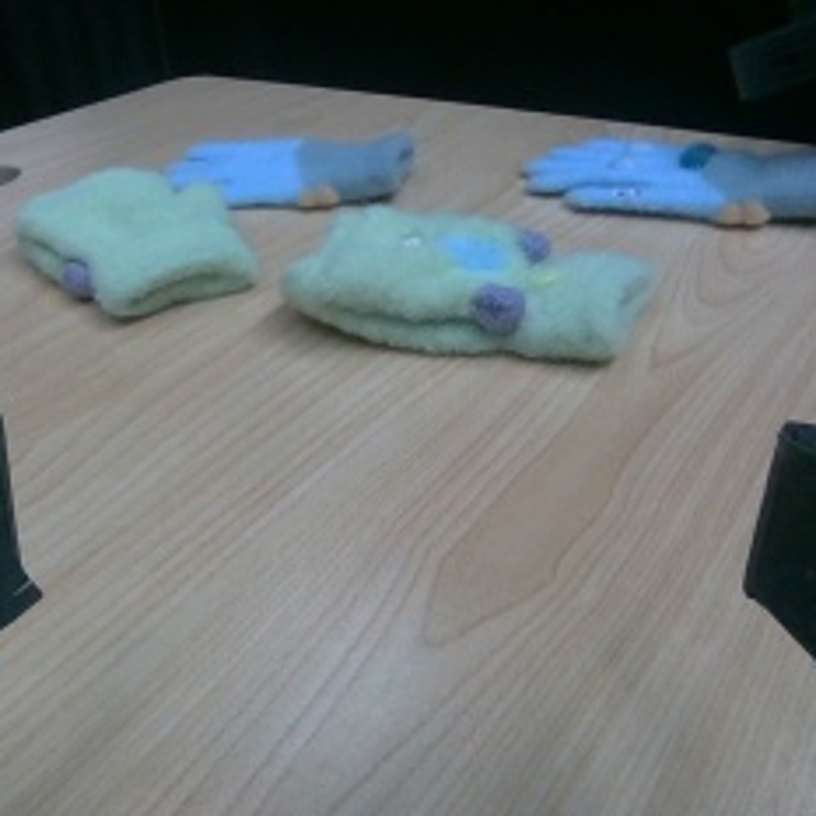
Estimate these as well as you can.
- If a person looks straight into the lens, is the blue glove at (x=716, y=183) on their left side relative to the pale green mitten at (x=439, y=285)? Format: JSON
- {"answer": "yes"}
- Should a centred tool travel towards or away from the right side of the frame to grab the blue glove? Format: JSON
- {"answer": "towards"}
